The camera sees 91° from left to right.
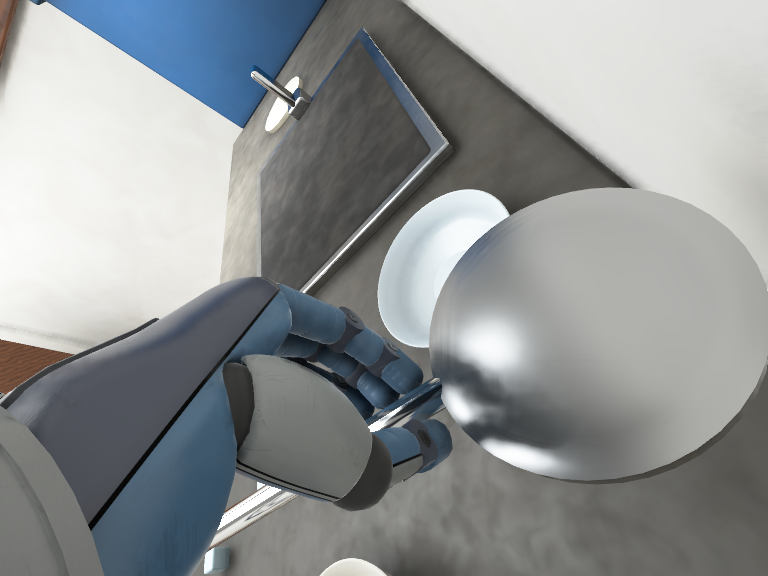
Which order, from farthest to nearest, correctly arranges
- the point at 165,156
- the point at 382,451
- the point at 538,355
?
the point at 165,156, the point at 538,355, the point at 382,451

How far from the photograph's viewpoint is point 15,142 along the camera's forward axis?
2.288 metres

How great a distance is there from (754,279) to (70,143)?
3.178m

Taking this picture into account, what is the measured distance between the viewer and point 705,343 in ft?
0.305

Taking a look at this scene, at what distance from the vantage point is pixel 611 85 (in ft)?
0.653

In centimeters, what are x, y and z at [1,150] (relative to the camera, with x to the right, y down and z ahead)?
(-232.4, -83.5, 230.1)

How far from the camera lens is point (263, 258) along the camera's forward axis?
849mm

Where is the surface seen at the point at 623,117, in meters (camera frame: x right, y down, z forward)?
(0.140, -0.100, 0.221)

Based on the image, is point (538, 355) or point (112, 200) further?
point (112, 200)

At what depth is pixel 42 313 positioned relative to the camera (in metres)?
3.227

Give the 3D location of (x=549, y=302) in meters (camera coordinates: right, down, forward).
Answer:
(0.054, 0.005, 0.124)

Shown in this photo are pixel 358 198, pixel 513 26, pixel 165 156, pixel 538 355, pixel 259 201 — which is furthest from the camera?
pixel 165 156

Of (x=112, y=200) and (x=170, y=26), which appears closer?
(x=170, y=26)

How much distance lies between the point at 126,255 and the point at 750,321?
11.887ft

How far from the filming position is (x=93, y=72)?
2.130 meters

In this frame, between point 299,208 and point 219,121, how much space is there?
2.089 metres

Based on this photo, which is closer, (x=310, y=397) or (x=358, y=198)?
(x=310, y=397)

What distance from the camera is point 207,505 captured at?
2.41 inches

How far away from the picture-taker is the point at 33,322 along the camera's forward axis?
10.739 ft

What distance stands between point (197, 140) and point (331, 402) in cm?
289.7

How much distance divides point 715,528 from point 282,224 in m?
0.797

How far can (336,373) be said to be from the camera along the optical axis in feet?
0.564
